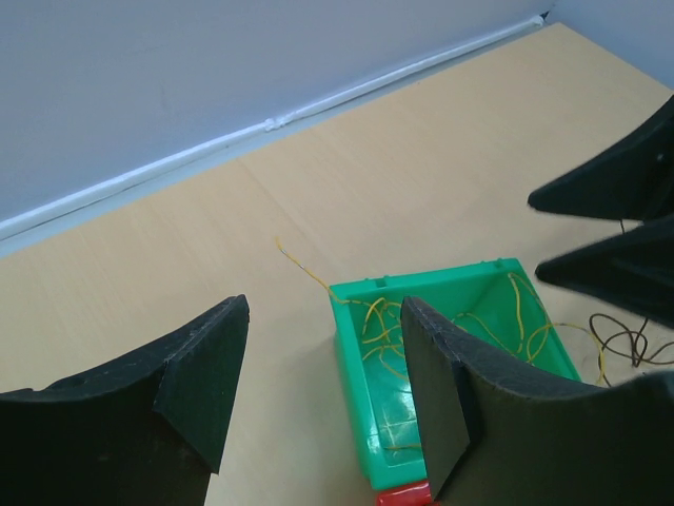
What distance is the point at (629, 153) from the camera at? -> around 240mm
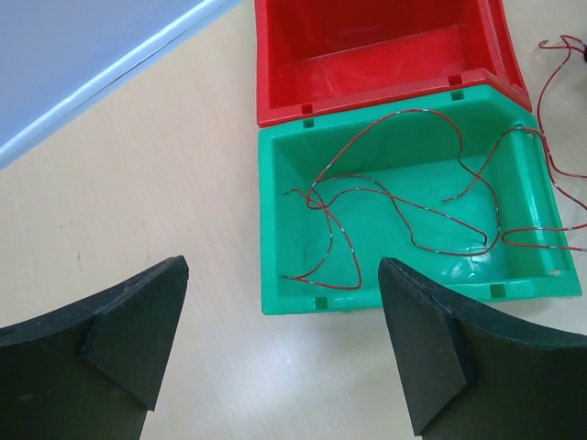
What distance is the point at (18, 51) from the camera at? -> around 350mm
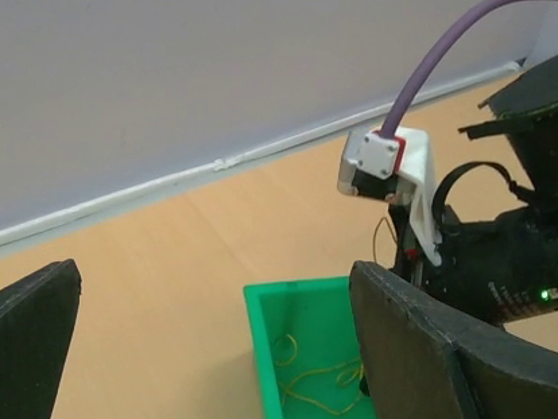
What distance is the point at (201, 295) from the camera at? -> around 460mm
